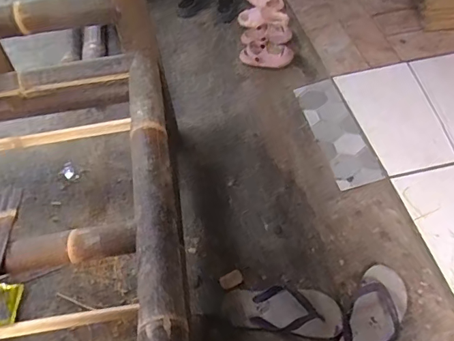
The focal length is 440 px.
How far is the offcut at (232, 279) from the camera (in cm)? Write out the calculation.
Edge pixels: (220, 285), (242, 274)
Real size: about 5.7 cm
Size in the image = sqrt((242 - 220)^2 + (285 - 274)^2) = 25 px
Depth = focal length * real size / size in the image = 440 * 5.7 / 25 = 100.3 cm
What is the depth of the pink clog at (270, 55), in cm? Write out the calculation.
Edge pixels: (239, 52), (293, 57)
Real size: about 17.1 cm
Size in the image = sqrt((293 - 239)^2 + (57 - 52)^2) = 54 px
Depth = focal length * real size / size in the image = 440 * 17.1 / 54 = 139.3 cm
